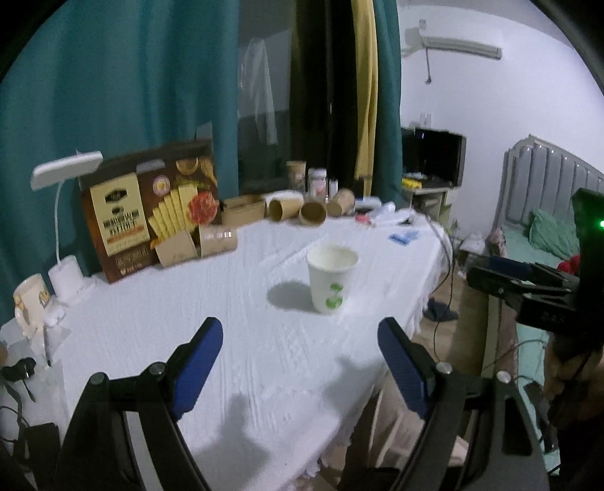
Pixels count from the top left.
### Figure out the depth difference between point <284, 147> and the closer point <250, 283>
Around 38.5 inches deeper.

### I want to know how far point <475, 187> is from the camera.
The camera is 63.5 inches from point <475, 187>.

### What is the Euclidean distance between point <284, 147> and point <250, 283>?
My estimate is 48.9 inches.

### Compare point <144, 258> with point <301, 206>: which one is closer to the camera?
Point <144, 258> is closer to the camera.

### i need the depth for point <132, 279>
Roughly 16.2 inches.

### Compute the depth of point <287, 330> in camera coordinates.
It's roughly 12.2 inches from the lens.

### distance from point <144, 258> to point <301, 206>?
I get 16.6 inches.

